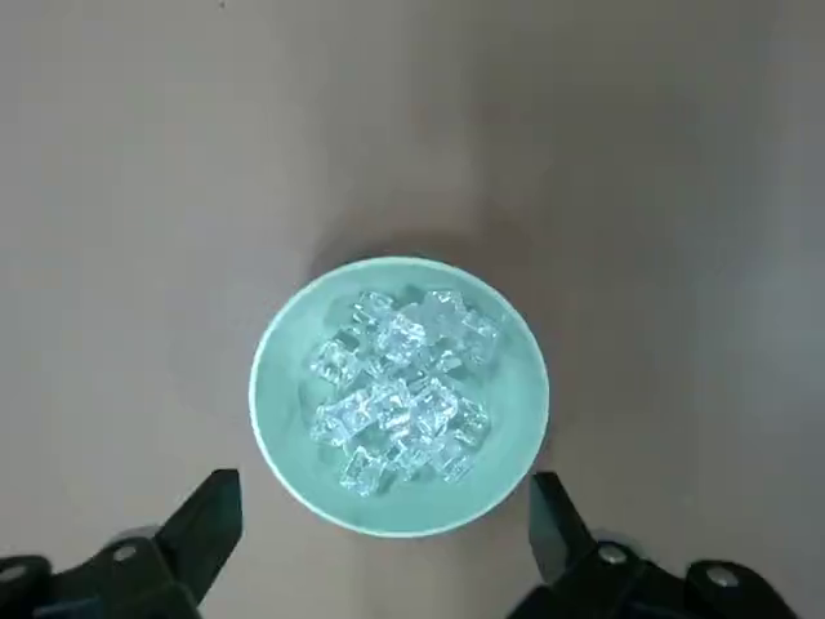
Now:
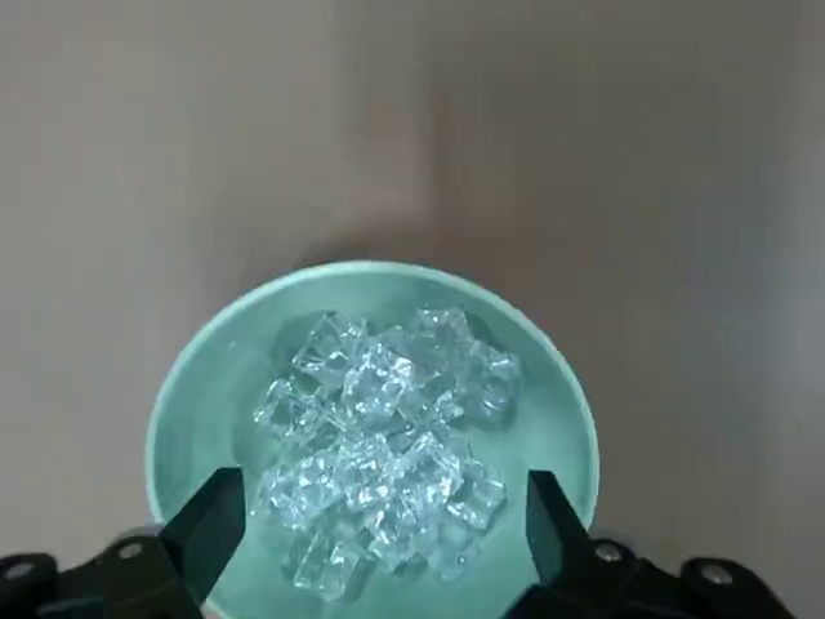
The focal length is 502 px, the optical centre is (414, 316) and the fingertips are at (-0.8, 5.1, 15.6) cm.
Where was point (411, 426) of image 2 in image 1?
[423, 374]
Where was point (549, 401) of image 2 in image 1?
[519, 355]
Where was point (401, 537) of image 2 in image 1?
[416, 450]
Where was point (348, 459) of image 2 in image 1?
[379, 396]
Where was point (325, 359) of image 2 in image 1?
[364, 325]
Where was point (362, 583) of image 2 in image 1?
[389, 482]
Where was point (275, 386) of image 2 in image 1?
[327, 345]
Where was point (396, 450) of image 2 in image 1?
[412, 392]
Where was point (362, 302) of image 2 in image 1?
[391, 285]
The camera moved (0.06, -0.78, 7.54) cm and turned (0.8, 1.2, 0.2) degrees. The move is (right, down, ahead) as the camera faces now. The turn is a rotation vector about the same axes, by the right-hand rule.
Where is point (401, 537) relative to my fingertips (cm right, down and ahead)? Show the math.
Match in image 1: (416, 450)
Lens distortion: small
With the camera's turn undone = (416, 450) rotated by (-0.8, -1.2, -0.2) degrees = (406, 458)
Parallax in y = 458 - 537 = -79 px
Pixels from centre = 458 - 316 = 142 px
Depth = (focal length * move down - pixels from centre * move ahead) / parallax = (502 * (-0.78) - 142 * 7.54) / (-79) = (-391.56 - 1070.68) / (-79) = -1462.24 / (-79) = 18.5 cm
Right of the camera = (x - centre x) * depth / focal length = (401 - 414) * 18.5 / 502 = -0.5 cm
Down from the camera = (y - centre y) * depth / focal length = (537 - 316) * 18.5 / 502 = 8.1 cm
From the fingertips = (right, down, depth) - fingertips = (-0.5, 8.1, 18.5) - (-0.8, 5.1, 15.6) = (0.3, 3.0, 2.9) cm
If I closed now, would that point be between the fingertips? no
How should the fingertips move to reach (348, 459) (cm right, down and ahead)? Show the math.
Match in image 1: (379, 396)
Lens distortion: small
With the camera's turn undone = (379, 396) rotated by (-0.8, -1.2, -0.2) degrees = (369, 403)
Parallax in y = 403 - 459 = -56 px
Pixels from centre = 403 - 316 = 87 px
Depth = (focal length * move down - pixels from centre * move ahead) / parallax = (502 * (-0.78) - 87 * 7.54) / (-56) = (-391.56 - 655.98) / (-56) = -1047.54 / (-56) = 18.7 cm
Right of the camera = (x - centre x) * depth / focal length = (348 - 414) * 18.7 / 502 = -2.5 cm
Down from the camera = (y - centre y) * depth / focal length = (459 - 316) * 18.7 / 502 = 5.3 cm
From the fingertips = (right, down, depth) - fingertips = (-2.5, 5.3, 18.7) - (-0.8, 5.1, 15.6) = (-1.7, 0.2, 3.1) cm
If I closed now, would that point be between the fingertips? no
